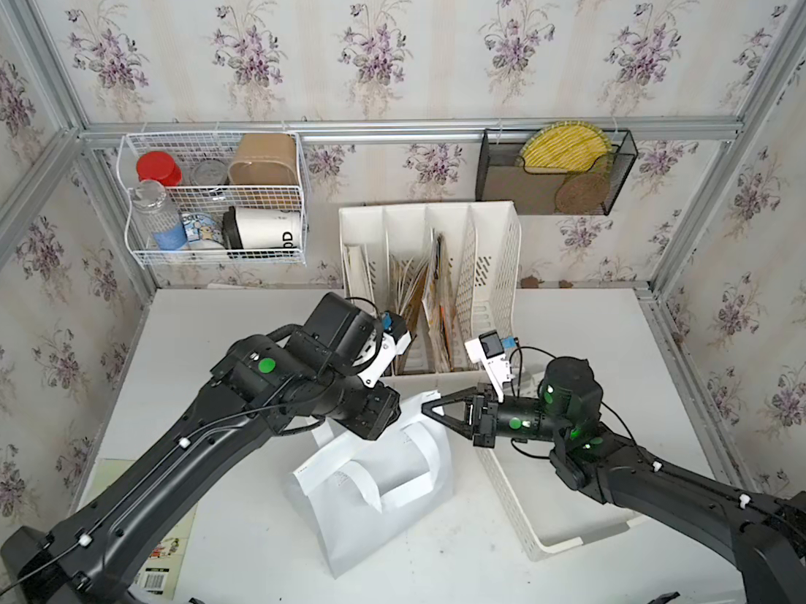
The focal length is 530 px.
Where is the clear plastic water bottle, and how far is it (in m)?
(164, 226), 0.924 m
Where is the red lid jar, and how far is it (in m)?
(161, 166), 0.933 m
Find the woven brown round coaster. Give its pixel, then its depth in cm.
(579, 194), 99.0 cm
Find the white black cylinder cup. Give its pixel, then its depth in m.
(242, 228), 0.936 m
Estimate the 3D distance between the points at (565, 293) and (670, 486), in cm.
73.8
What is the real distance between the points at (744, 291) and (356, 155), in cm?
78.8
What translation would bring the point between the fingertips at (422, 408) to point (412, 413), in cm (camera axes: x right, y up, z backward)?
-1.4, -0.6, 0.6
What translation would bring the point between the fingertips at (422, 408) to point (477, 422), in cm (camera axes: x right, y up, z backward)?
7.0, -1.4, 3.4
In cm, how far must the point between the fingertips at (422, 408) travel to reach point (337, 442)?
13.1
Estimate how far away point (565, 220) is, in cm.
115.0
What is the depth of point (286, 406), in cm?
47.0
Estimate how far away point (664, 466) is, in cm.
57.9
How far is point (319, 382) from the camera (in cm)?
51.6
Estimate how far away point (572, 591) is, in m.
0.832
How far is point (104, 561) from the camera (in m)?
0.396
